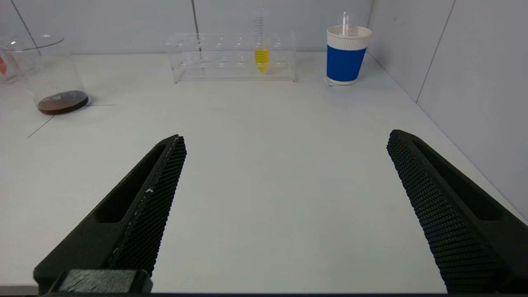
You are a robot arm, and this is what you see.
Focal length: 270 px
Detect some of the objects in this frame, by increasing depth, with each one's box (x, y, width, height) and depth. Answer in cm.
clear plastic beaker: [0, 35, 89, 80], 38.3 cm
blue paper cup: [326, 26, 46, 59], 46.0 cm
clear plastic tube: [254, 10, 15, 63], 50.0 cm

